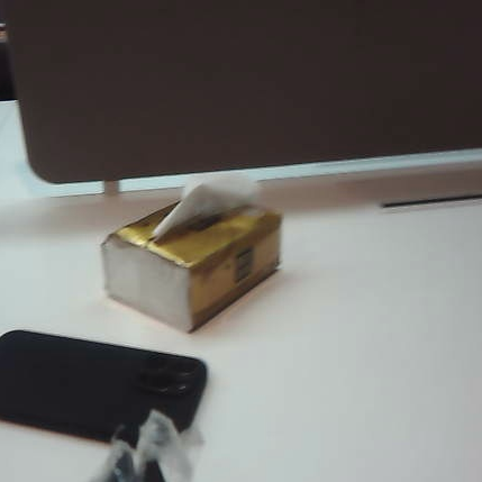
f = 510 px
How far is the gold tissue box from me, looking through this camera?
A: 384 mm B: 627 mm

A

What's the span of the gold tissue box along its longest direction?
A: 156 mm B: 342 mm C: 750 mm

A

